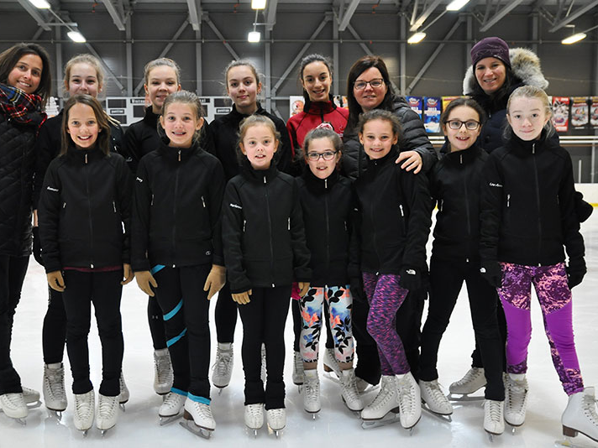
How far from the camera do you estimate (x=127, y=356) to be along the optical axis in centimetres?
301

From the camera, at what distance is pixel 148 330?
11.5 feet

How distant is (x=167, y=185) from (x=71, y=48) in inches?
506

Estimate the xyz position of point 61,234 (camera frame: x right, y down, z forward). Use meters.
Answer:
(-0.92, 0.04, 2.00)

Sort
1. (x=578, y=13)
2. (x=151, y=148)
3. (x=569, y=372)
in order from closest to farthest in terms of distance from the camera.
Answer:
(x=569, y=372)
(x=151, y=148)
(x=578, y=13)

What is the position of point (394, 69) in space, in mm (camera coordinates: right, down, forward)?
(2447, -3984, 13580)

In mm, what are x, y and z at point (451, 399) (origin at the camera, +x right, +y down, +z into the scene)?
(687, 794, 2389)

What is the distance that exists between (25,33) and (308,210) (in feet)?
44.5

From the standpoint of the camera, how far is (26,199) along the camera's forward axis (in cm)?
216

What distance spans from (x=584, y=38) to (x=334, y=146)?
47.7ft

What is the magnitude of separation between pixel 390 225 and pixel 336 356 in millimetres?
643

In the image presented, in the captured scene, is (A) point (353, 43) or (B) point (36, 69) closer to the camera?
(B) point (36, 69)

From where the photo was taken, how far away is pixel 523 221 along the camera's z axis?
2.00 metres

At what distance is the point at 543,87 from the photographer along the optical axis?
7.27 feet

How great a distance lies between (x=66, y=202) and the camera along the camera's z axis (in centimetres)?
200

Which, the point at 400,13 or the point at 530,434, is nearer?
the point at 530,434

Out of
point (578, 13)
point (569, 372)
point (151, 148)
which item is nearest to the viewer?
point (569, 372)

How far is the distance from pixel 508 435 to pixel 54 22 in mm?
13961

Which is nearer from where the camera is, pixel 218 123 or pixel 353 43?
pixel 218 123

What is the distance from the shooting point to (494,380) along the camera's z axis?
6.77 feet

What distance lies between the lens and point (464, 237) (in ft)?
6.80

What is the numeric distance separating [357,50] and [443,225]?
1227 centimetres

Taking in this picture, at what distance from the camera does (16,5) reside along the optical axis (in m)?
12.8
